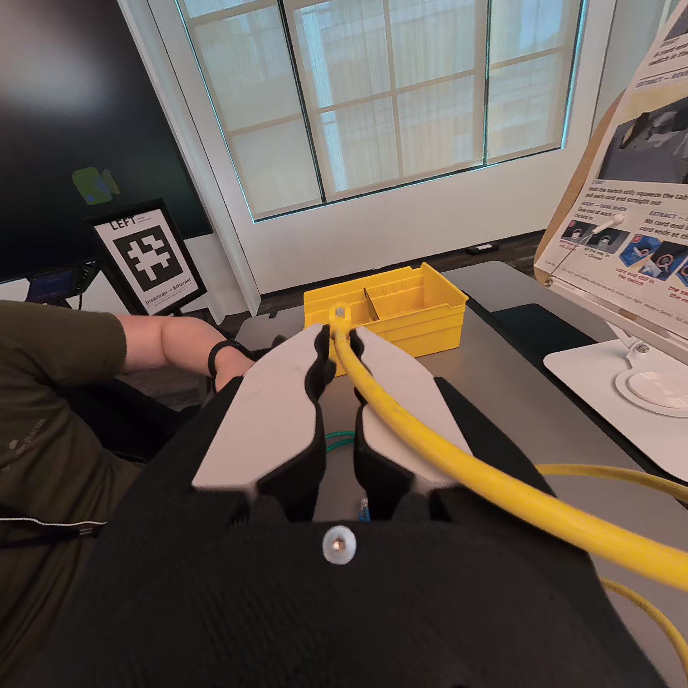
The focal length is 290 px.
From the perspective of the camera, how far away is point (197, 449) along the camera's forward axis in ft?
0.235

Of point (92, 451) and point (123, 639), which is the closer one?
point (123, 639)

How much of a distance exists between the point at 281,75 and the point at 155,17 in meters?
0.894

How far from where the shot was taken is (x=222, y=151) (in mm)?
2468

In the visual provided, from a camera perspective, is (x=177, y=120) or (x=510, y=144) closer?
(x=177, y=120)

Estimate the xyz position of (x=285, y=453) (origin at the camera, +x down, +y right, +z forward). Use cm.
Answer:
(2.7, -1.4, 7.0)

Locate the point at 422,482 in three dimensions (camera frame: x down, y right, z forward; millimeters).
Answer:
(31, 17, 64)

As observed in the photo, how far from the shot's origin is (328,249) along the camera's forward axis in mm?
2932

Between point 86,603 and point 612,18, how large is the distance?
3.955 m

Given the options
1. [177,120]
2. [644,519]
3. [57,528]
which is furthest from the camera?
[177,120]

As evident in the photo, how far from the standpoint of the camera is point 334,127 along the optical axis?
8.197 feet

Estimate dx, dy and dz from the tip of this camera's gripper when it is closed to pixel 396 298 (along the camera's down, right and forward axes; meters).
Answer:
(-0.098, 0.122, 0.524)

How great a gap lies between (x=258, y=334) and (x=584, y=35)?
139.02 inches

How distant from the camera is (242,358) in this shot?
404 millimetres

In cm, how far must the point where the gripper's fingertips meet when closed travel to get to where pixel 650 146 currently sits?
38.9

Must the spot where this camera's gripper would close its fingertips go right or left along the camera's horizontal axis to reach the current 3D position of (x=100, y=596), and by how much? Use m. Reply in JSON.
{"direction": "left", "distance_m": 0.039}

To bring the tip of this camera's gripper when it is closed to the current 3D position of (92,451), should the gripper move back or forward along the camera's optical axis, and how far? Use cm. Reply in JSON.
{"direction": "forward", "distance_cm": 26.1}

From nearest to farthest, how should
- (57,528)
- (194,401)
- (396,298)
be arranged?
(57,528) → (396,298) → (194,401)

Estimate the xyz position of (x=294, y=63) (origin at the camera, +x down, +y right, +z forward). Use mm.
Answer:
(-2209, -389, 2277)

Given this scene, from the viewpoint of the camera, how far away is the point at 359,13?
85.17 inches

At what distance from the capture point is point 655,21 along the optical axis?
1979 millimetres

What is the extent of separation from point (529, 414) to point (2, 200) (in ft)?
6.914

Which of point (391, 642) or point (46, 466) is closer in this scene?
point (391, 642)

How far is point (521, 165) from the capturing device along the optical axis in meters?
2.689

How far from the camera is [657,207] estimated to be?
0.916 feet

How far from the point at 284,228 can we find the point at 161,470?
9.906ft

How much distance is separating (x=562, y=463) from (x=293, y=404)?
1.210ft
